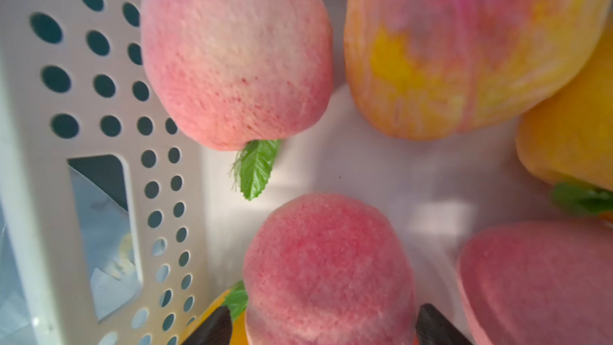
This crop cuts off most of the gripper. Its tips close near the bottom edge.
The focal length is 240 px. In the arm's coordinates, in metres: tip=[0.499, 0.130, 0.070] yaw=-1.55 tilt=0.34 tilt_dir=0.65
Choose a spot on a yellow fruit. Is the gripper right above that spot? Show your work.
Yellow fruit: pixel (587, 135)
Spot straight below the gripper: (321, 323)
Error right in the picture ≈ 0.080 m
Error up in the picture ≈ 0.069 m
Picture right, in the arm's axes = (cos(yaw), sin(yaw)) = (cos(-1.55), sin(-1.55)) = (0.021, -1.000)
Picture up, in the arm's axes = (-sin(yaw), cos(yaw)) = (1.000, 0.021)
Move = error right · picture right + error up · picture up = 0.080 · (0.021, -1.000) + 0.069 · (1.000, 0.021) = (0.071, -0.079) m
Target = tip + move = (0.499, 0.130) + (0.071, -0.079) = (0.570, 0.051) m
Distance to move = √(0.071² + (-0.079)²) = 0.106 m
Lined up (within 0.02 m)? 0.106 ≥ 0.02, so no
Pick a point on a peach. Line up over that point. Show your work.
Peach: pixel (236, 50)
Spot straight below the gripper: (321, 323)
Error right in the picture ≈ -0.024 m
Error up in the picture ≈ 0.093 m
Picture right, in the arm's axes = (cos(yaw), sin(yaw)) = (cos(-1.55), sin(-1.55)) = (0.021, -1.000)
Picture up, in the arm's axes = (-sin(yaw), cos(yaw)) = (1.000, 0.021)
Move = error right · picture right + error up · picture up = -0.024 · (0.021, -1.000) + 0.093 · (1.000, 0.021) = (0.092, 0.026) m
Target = tip + move = (0.499, 0.130) + (0.092, 0.026) = (0.591, 0.156) m
Distance to move = √(0.092² + 0.026²) = 0.096 m
Lined up to begin with (within 0.02 m)? 0.096 ≥ 0.02, so no
